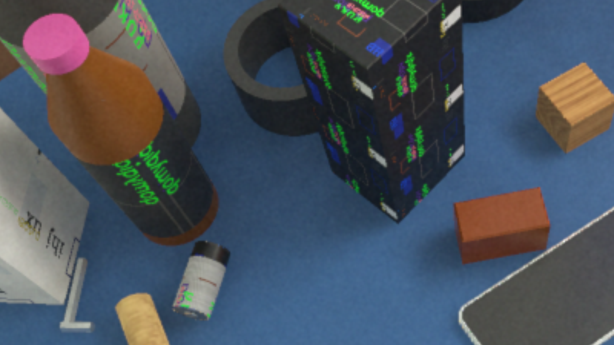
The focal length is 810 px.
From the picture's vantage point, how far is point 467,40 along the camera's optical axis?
64.8 cm

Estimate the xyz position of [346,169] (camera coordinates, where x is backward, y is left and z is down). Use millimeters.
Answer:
(-578, -28, -2)

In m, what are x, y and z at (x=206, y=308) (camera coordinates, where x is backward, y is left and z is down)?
(-0.555, 0.068, 0.093)

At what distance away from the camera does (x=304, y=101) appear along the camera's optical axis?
59.5 cm

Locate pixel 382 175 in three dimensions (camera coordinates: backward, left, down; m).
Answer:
(-0.525, -0.049, 0.002)

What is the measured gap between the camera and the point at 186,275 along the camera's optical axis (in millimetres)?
565

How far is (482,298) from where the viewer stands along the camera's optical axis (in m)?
0.532

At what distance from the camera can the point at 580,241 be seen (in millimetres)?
538

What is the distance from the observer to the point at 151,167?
51.9 cm

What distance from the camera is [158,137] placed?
511 mm

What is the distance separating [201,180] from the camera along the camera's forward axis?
1.901ft

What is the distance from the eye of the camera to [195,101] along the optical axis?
652 millimetres
